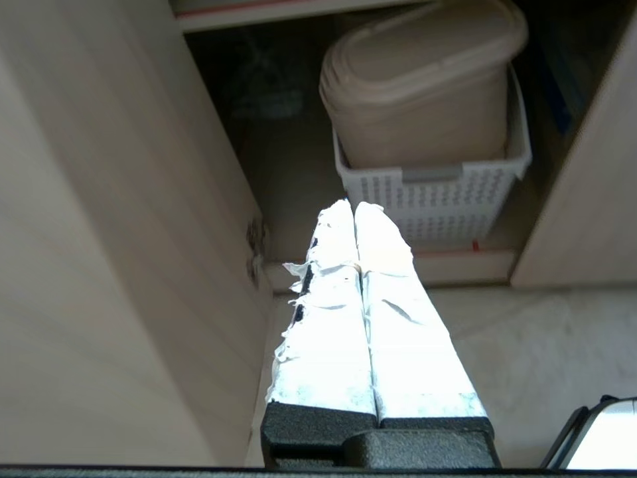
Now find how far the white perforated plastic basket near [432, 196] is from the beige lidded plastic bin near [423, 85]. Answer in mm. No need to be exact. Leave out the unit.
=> 181
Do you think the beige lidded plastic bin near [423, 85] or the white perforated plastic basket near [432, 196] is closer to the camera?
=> beige lidded plastic bin
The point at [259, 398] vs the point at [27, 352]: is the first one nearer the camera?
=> No.
